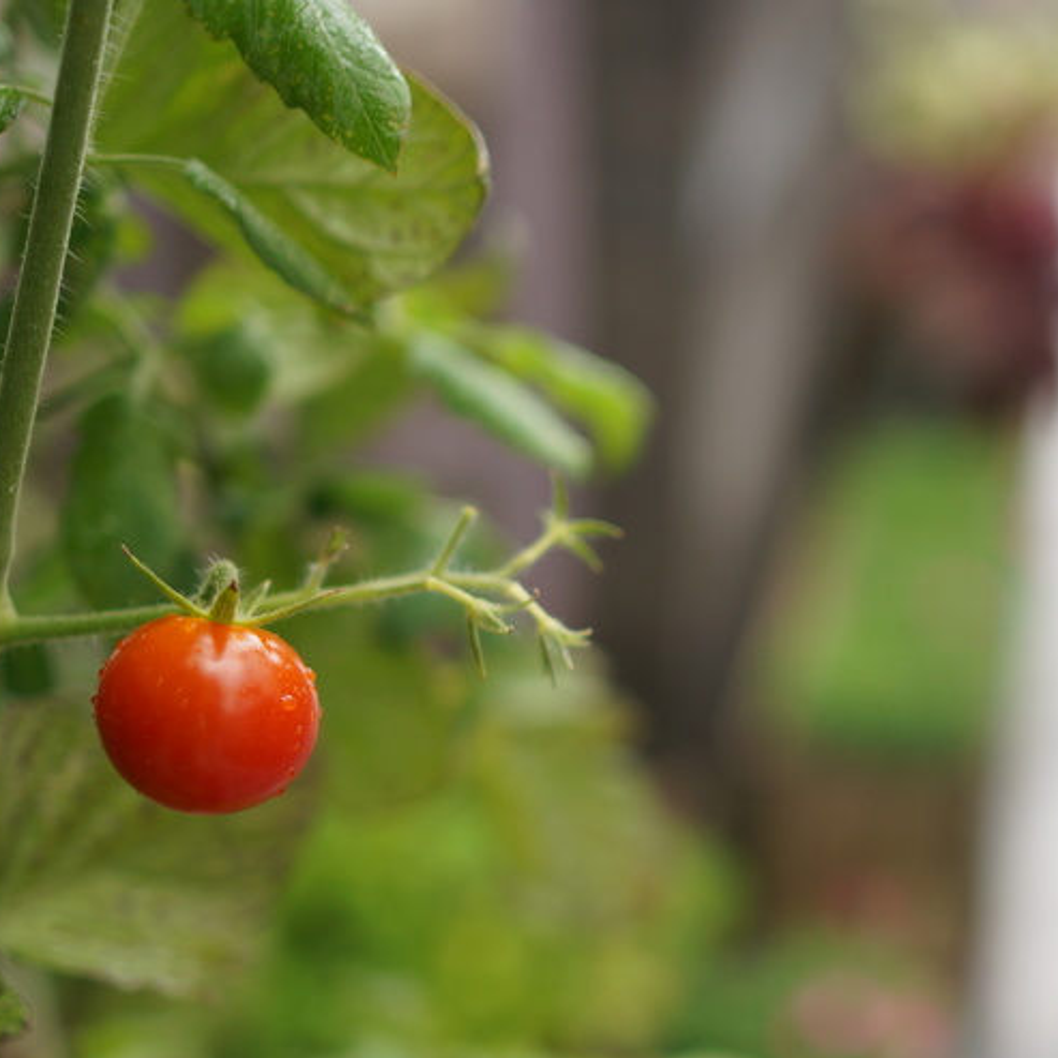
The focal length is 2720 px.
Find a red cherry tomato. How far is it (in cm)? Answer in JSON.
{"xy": [207, 713], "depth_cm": 29.8}
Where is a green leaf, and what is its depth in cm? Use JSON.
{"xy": [108, 868], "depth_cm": 36.2}
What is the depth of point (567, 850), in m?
0.477
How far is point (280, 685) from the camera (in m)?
0.303
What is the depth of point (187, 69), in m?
0.335
